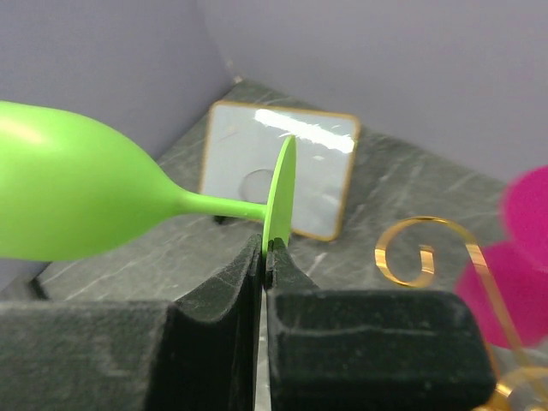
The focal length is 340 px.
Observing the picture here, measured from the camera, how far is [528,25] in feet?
1.176

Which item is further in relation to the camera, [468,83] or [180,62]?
[180,62]

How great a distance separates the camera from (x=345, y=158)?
549mm

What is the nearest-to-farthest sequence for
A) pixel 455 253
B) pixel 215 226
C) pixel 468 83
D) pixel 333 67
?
pixel 468 83 → pixel 455 253 → pixel 333 67 → pixel 215 226

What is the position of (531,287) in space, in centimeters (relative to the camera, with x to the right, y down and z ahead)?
(18.0, 6.1, 23.9)

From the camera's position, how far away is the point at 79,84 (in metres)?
0.675

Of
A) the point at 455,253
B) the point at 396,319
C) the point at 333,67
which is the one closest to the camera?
the point at 396,319

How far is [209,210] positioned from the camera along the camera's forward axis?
0.172 metres

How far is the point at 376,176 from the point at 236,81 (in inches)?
20.87

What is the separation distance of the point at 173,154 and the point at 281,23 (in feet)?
1.319

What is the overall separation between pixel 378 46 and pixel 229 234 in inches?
16.56

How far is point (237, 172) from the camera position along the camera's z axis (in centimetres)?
64.5

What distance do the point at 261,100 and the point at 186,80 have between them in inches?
7.73

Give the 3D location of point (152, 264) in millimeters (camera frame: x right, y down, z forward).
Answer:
(-259, 124, 682)

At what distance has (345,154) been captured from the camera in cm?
54.9

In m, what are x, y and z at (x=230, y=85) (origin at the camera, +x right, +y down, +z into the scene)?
(-0.141, -0.334, 0.950)

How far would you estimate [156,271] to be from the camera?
2.196 feet

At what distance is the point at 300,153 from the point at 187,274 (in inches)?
12.31

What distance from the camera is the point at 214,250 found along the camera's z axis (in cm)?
65.6

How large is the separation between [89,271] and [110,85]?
405mm

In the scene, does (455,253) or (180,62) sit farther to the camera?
(180,62)

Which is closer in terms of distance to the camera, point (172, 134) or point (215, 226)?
point (215, 226)

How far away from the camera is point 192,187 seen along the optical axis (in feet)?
2.492
